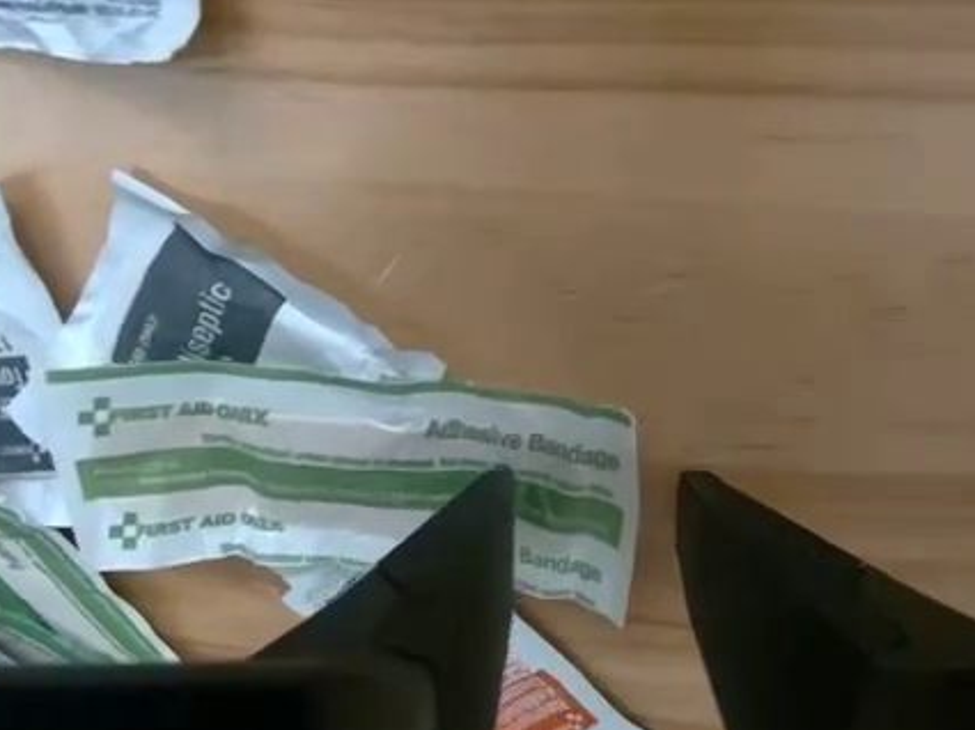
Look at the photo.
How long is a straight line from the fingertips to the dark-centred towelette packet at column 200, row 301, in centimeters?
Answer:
6.6 cm
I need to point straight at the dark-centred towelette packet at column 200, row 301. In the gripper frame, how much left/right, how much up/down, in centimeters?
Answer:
6.0 cm to the left; 2.7 cm up
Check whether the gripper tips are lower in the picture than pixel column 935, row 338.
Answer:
yes
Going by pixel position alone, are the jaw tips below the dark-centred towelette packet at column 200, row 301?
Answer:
yes
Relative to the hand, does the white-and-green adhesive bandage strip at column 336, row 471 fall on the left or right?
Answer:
left
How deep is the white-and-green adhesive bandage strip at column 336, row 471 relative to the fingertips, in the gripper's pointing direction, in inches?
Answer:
0.3 in
